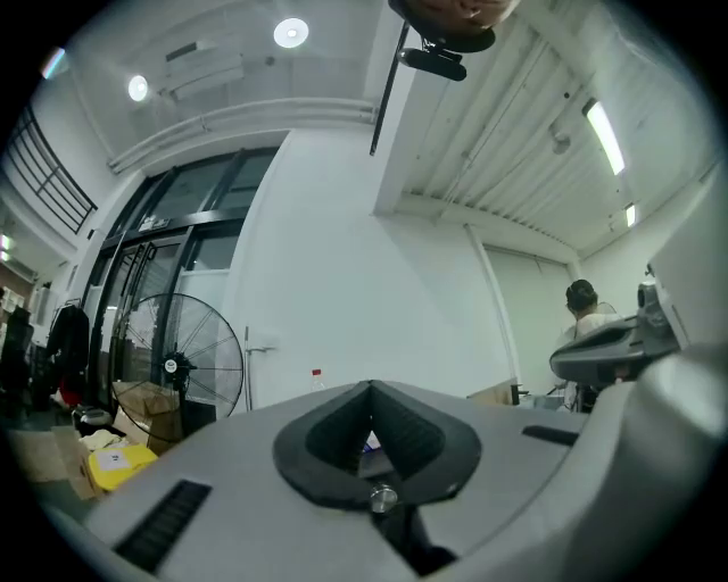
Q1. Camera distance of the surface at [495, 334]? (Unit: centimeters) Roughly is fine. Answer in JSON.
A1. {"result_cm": 131}

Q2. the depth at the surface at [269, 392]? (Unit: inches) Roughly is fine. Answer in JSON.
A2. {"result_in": 33}

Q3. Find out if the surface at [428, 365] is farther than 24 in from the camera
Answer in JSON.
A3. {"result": true}

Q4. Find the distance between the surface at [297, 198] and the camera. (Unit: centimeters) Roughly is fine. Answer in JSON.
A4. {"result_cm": 143}

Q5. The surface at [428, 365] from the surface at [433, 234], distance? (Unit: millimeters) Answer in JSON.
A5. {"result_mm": 1219}

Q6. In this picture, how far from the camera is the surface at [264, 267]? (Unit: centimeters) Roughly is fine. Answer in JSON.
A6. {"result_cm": 112}

